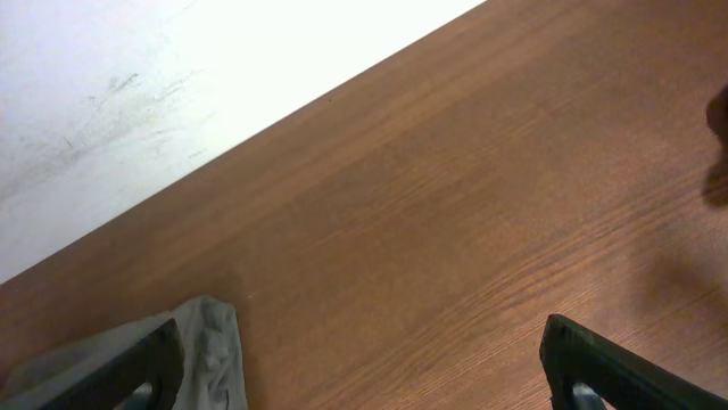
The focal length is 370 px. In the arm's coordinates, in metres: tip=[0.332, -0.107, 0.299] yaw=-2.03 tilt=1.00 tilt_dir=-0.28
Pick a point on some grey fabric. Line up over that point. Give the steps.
Grey fabric: at (213, 385)
Where the gripper would land: (448, 396)
Error right in the image ≈ -0.232 m
Error up in the image ≈ 0.008 m
Image right, in the arm's axes = (cos(yaw), sin(yaw)) = (cos(-2.03), sin(-2.03)) = (-0.443, -0.896)
Image up, in the arm's axes = (-sin(yaw), cos(yaw)) = (0.896, -0.443)
Move = error right * image right + error up * image up = -0.232 * (-0.443, -0.896) + 0.008 * (0.896, -0.443) = (0.110, 0.204) m
Goal = tip + move = (0.332, -0.107) + (0.110, 0.204) = (0.442, 0.097) m
Length of the move = sqrt(0.110^2 + 0.204^2) = 0.232 m
Lined up to begin with (within 0.02 m)? 0.232 >= 0.02, so no
